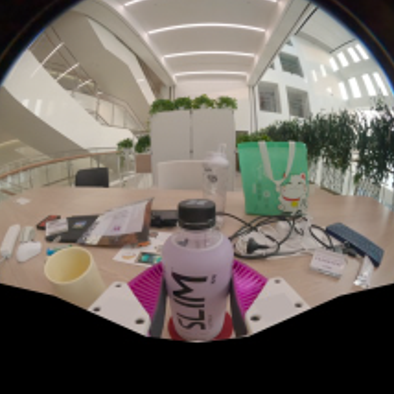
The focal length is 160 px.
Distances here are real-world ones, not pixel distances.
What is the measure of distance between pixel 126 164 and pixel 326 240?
12.020 ft

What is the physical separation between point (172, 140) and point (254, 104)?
584.6 centimetres

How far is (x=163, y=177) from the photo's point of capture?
3.307 feet

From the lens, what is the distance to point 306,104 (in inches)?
180.94

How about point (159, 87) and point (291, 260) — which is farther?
point (159, 87)

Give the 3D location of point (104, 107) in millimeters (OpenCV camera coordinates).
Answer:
(-2940, -2809, 3836)

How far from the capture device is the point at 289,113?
5303 mm

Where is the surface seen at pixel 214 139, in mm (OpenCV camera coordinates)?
(308, -1024, 2705)

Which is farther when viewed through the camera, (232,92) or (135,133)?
(232,92)

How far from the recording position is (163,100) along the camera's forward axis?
266.7 centimetres

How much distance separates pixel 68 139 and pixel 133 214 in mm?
3625

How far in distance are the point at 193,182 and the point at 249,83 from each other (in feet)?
26.329

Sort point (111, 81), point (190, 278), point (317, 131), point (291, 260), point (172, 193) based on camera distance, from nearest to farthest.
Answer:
point (190, 278) → point (291, 260) → point (172, 193) → point (317, 131) → point (111, 81)

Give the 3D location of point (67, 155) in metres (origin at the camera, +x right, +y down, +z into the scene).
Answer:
(-3.135, -0.992, 2.802)

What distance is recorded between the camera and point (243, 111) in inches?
266.41

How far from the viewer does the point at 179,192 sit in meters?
0.867

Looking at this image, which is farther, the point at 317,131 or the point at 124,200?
the point at 317,131

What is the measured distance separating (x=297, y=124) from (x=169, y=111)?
9.436 feet

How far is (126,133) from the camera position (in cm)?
522.4

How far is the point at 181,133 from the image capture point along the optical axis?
2.754 m

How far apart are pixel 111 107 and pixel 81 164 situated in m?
2.324

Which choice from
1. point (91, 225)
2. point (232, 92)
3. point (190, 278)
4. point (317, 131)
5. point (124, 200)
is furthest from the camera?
point (232, 92)

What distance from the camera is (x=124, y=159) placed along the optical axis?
3195 millimetres
